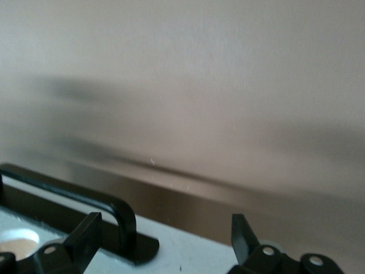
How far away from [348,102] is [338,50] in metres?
0.053

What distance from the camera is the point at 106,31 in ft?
0.990

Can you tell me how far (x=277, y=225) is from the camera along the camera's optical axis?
269 mm

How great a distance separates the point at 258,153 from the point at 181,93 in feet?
0.392

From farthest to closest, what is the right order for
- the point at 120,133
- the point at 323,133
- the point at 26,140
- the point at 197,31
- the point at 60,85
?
1. the point at 26,140
2. the point at 60,85
3. the point at 120,133
4. the point at 197,31
5. the point at 323,133

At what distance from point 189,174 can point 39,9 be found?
0.338m

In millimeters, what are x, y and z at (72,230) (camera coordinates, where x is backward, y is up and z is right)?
(-198, -84, -101)

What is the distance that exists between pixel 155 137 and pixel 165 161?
3.6 cm

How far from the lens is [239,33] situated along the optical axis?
0.797 ft

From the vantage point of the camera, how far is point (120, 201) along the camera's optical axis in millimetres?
185

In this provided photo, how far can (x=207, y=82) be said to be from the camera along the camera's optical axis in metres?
0.266

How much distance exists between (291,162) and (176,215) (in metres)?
0.172

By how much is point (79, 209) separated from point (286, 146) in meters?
0.235

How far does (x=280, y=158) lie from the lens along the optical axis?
253 mm

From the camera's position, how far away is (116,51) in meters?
0.302

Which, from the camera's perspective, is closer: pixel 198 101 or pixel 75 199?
pixel 75 199

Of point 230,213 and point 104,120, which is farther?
point 104,120

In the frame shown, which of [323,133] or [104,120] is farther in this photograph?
[104,120]

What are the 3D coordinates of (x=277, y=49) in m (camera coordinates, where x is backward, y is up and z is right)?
(-0.232, 0.094, 0.100)

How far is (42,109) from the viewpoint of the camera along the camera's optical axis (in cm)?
37.7

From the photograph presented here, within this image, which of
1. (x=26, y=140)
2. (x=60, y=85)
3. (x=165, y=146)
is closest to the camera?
(x=165, y=146)

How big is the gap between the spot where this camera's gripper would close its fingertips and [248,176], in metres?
0.140

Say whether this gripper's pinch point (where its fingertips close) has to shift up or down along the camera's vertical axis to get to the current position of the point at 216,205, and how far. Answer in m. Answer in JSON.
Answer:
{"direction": "down", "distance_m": 0.031}

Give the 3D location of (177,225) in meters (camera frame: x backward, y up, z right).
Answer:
(-0.322, -0.128, -0.010)

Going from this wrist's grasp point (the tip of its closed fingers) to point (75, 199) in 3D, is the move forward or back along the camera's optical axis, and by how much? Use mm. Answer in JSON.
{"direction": "forward", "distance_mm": 23}

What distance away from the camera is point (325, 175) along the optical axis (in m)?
0.239

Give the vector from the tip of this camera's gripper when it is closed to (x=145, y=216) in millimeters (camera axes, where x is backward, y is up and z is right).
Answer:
(-176, -62, -48)
